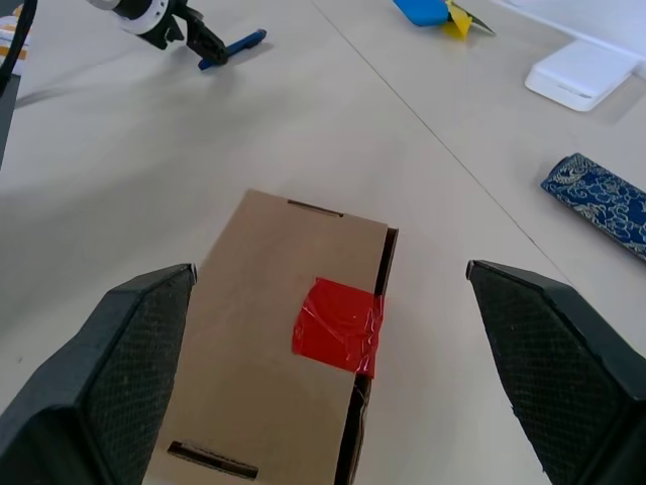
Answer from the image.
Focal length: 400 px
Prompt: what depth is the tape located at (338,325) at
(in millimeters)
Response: 184 mm

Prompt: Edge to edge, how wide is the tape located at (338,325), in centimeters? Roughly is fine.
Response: 4 cm

